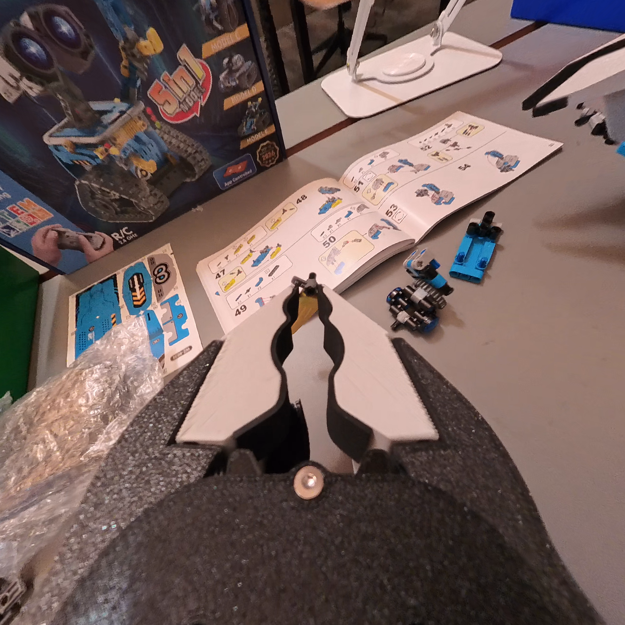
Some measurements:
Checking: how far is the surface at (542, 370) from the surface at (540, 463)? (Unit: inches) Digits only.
2.2
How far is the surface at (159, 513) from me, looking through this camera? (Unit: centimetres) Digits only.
4.7
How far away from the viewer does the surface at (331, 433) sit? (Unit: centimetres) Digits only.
8.0
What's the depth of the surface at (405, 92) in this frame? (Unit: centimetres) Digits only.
36.4
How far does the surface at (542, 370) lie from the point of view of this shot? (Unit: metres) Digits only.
0.169
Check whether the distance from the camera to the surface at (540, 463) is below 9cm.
no
